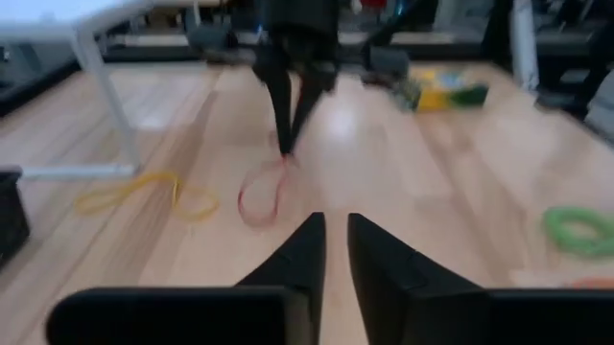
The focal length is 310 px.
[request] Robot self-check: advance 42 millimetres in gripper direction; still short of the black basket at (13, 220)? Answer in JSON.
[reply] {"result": true}
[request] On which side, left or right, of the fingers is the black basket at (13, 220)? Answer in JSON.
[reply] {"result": "left"}
